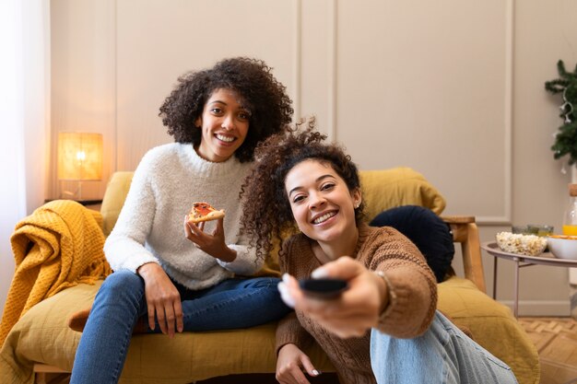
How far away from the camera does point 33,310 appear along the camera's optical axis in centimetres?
145

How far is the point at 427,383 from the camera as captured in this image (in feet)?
2.74

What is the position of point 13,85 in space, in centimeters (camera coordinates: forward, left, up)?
(220, 125, 49)

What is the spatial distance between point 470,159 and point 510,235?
1153 mm

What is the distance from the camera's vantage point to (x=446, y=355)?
2.80ft

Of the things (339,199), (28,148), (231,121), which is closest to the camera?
(339,199)

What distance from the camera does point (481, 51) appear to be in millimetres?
2775

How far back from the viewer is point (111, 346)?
1.15 metres

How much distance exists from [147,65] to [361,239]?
1968mm

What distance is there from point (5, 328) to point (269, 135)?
1.07 m

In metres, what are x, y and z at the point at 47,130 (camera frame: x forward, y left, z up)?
(2.58, 1.29, 0.33)

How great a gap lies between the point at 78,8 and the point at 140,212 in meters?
1.77

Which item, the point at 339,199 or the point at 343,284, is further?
the point at 339,199

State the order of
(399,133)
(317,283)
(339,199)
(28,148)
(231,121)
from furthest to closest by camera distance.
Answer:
(399,133) > (28,148) > (231,121) > (339,199) > (317,283)

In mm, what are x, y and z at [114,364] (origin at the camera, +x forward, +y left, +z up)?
(1134, 408, -405)

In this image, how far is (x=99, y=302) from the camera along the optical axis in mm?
1213

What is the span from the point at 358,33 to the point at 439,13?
1.58 feet

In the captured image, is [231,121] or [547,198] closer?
[231,121]

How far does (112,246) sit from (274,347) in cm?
55

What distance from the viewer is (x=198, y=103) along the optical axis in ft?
5.27

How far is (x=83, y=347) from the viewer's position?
113 cm

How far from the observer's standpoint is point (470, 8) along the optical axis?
2766 mm
